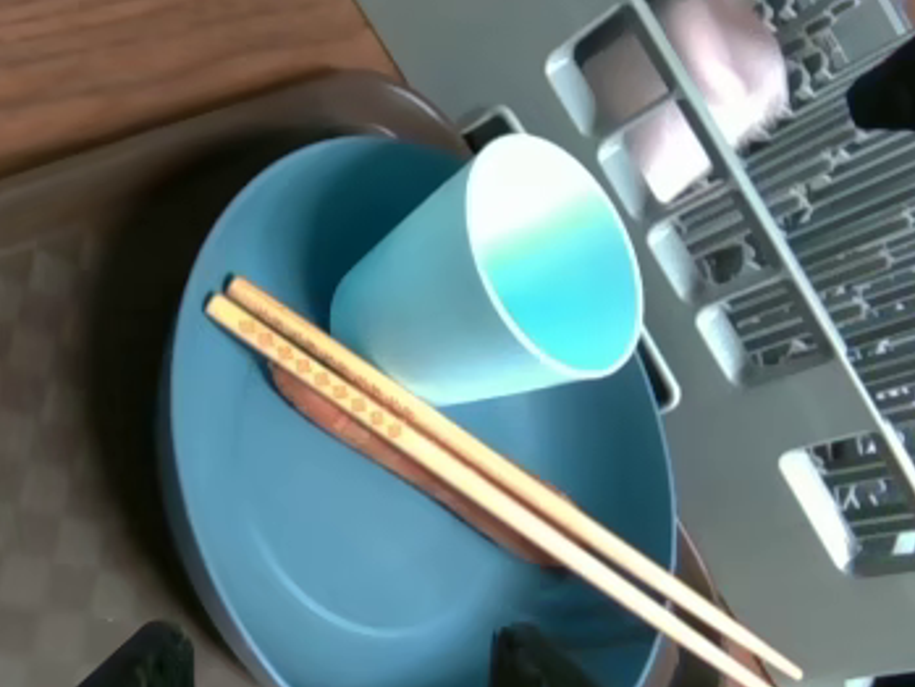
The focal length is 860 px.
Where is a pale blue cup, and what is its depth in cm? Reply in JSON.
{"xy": [491, 302], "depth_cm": 23.0}
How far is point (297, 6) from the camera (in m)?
0.352
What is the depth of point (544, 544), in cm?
27.6
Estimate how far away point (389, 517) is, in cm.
29.3
